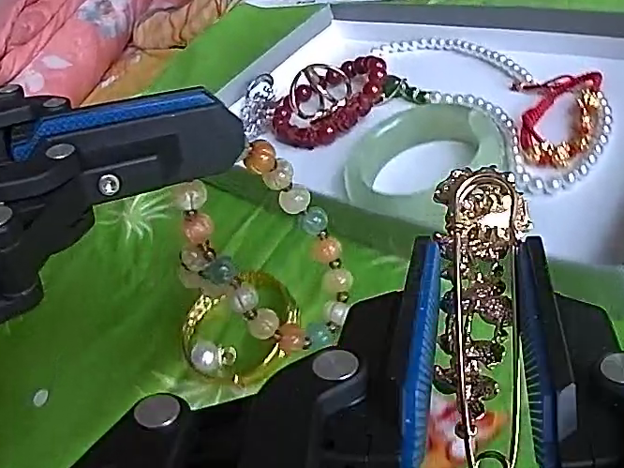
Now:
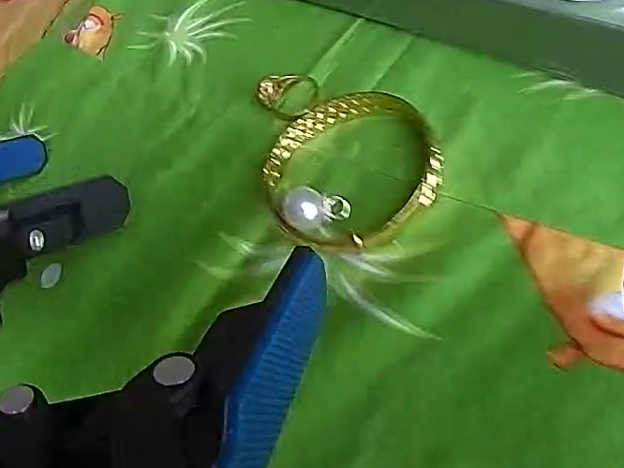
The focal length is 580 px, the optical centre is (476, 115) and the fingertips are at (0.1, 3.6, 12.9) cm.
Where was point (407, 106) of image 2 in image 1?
[279, 283]
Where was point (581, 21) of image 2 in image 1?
[399, 215]
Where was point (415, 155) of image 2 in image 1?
[281, 318]
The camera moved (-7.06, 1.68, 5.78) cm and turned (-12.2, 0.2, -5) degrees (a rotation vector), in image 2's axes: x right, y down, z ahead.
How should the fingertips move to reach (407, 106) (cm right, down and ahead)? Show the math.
Same point in image 1: (279, 283)
Lens distortion: too large to triangulate
Estimated depth ~ 19.4 cm
Right of the camera = (x - centre x) * depth / focal length = (407 - 476) * 19.4 / 580 = -2.3 cm
Down from the camera = (y - centre y) * depth / focal length = (106 - 115) * 19.4 / 580 = -0.3 cm
Offset = (right, down, depth) - fingertips = (-2.3, -0.3, 19.4) - (0.1, 3.6, 12.9) = (-2.4, -3.9, 6.5) cm
Between the fingers? no
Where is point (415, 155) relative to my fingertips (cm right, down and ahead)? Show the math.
Same point in image 1: (281, 318)
Lens distortion: too large to triangulate
Estimated depth ~ 18.7 cm
Right of the camera = (x - centre x) * depth / focal length = (415 - 476) * 18.7 / 580 = -2.0 cm
Down from the camera = (y - centre y) * depth / focal length = (155 - 115) * 18.7 / 580 = 1.3 cm
Offset = (right, down, depth) - fingertips = (-2.0, 1.3, 18.7) - (0.1, 3.6, 12.9) = (-2.1, -2.3, 5.8) cm
Between the fingers? no
